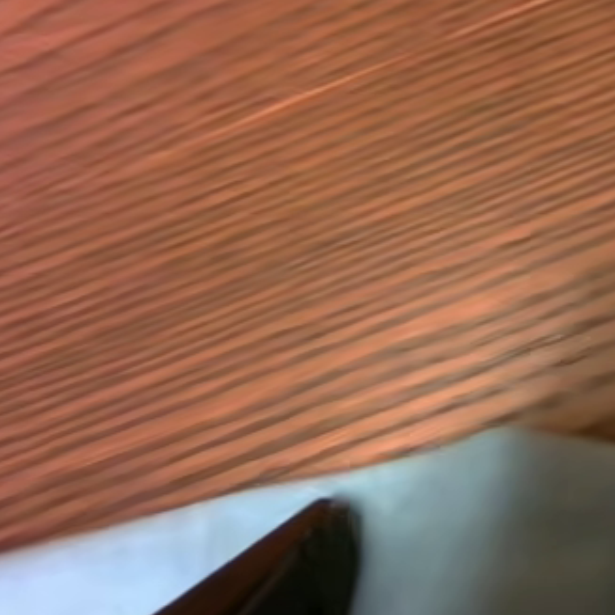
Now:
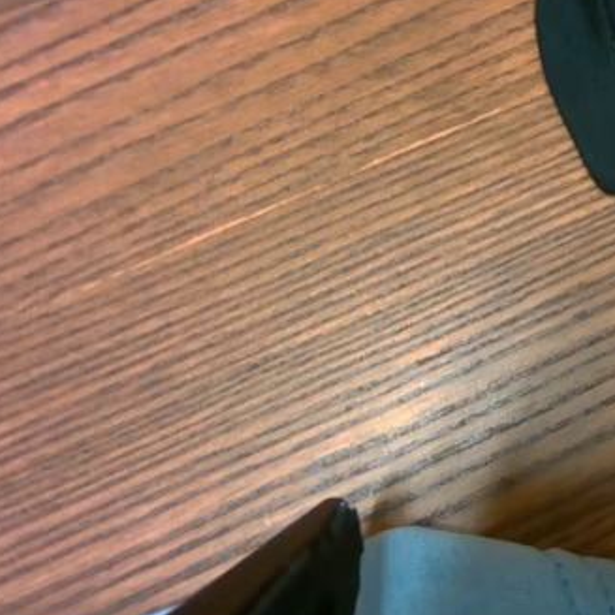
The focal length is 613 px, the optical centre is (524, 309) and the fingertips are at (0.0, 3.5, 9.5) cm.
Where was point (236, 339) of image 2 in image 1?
[309, 214]
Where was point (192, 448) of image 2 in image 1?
[258, 327]
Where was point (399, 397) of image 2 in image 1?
[483, 282]
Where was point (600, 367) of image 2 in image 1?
out of view
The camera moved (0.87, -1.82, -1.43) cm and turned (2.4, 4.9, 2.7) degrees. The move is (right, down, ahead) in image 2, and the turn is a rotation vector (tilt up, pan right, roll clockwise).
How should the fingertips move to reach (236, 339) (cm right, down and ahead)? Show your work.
Same point in image 1: (309, 214)
Lens distortion: small
Without the rotation = (309, 214) rotated by (-2.4, -4.9, -2.7) degrees = (246, 249)
Parallax in y = 249 - 339 = -90 px
Pixels from centre = 249 - 309 = -60 px
Depth = (focal length * move down - pixels from centre * move ahead) / parallax = (613 * (-1.82) - (-60) * (-1.43)) / (-90) = (-1115.66 - 85.8) / (-90) = -1201.46 / (-90) = 13.3 cm
Right of the camera = (x - centre x) * depth / focal length = (236 - 524) * 13.3 / 613 = -6.2 cm
Down from the camera = (y - centre y) * depth / focal length = (339 - 309) * 13.3 / 613 = 0.7 cm
From the fingertips = (right, down, depth) - fingertips = (-6.2, 0.7, 13.3) - (0.0, 3.5, 9.5) = (-6.2, -2.8, 3.8) cm
Would the fingertips close on that exact spot? no
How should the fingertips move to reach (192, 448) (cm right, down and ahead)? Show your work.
Same point in image 1: (258, 327)
Lens distortion: small
Without the rotation = (258, 327) rotated by (-2.4, -4.9, -2.7) degrees = (194, 368)
Parallax in y = 368 - 448 = -80 px
Pixels from centre = 368 - 309 = 59 px
Depth = (focal length * move down - pixels from centre * move ahead) / parallax = (613 * (-1.82) - 59 * (-1.43)) / (-80) = (-1115.66 - (-84.37)) / (-80) = -1031.29 / (-80) = 12.9 cm
Right of the camera = (x - centre x) * depth / focal length = (192 - 524) * 12.9 / 613 = -7.0 cm
Down from the camera = (y - centre y) * depth / focal length = (448 - 309) * 12.9 / 613 = 2.9 cm
From the fingertips = (right, down, depth) - fingertips = (-7.0, 2.9, 12.9) - (0.0, 3.5, 9.5) = (-7.0, -0.6, 3.4) cm
Would the fingertips close on that exact spot? no
